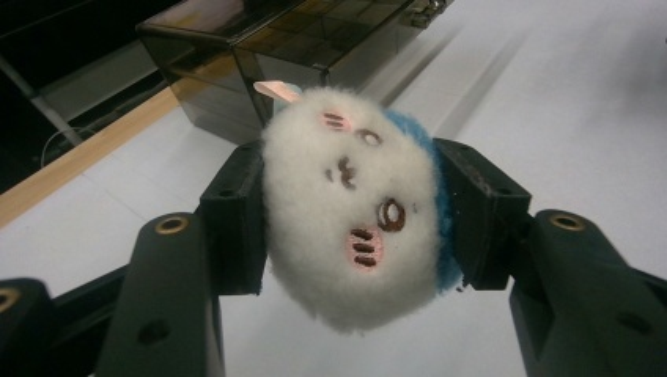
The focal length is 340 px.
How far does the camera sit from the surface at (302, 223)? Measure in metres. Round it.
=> It's 0.09 metres away.
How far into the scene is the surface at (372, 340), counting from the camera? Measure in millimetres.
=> Roughly 180 millimetres.
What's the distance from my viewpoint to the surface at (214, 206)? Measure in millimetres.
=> Close to 77 millimetres.
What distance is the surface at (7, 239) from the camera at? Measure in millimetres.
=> Approximately 287 millimetres.
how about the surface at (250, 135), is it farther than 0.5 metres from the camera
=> no
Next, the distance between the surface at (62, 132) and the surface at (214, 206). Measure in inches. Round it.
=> Approximately 68 inches.
